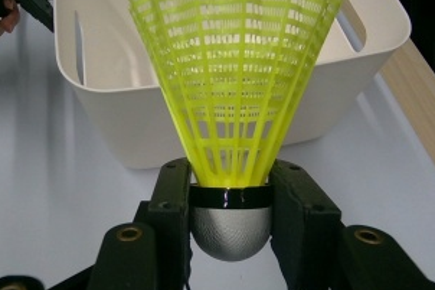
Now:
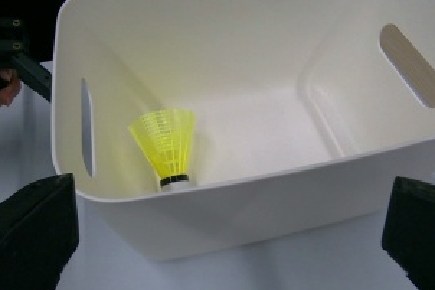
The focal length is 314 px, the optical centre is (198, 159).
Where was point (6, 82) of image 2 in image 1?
[8, 11]
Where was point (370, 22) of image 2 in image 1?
out of view
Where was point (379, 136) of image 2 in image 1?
hidden
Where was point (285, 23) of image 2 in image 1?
out of view
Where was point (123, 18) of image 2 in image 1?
out of view
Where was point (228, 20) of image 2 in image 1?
out of view
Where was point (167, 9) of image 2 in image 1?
out of view
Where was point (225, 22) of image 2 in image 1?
out of view
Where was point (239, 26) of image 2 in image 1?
out of view
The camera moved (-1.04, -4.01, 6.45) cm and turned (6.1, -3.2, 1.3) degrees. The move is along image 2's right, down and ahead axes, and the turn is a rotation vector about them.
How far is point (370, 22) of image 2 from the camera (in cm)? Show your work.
Same point in image 1: out of view, so can't triangulate
Depth ≈ 27.4 cm
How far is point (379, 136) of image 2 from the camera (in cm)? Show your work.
Same point in image 1: hidden, so can't triangulate
Depth ≈ 28.7 cm
